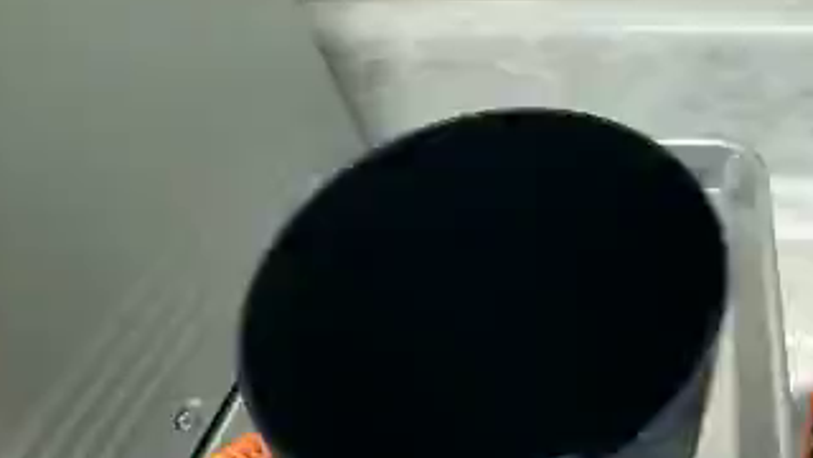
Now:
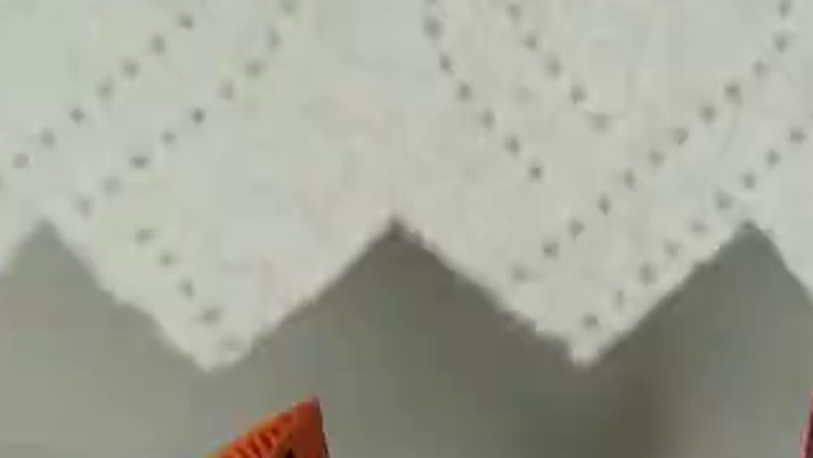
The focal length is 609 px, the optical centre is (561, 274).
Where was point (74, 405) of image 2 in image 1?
out of view
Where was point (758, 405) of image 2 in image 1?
out of view
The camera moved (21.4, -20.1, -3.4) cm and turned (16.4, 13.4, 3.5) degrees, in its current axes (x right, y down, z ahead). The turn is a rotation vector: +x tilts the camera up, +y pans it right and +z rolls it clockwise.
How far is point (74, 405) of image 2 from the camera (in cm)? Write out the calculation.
Match in image 1: out of view, so can't triangulate
Depth ≈ 34.2 cm
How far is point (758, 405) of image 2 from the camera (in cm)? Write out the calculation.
Match in image 1: out of view, so can't triangulate
Depth ≈ 34.9 cm
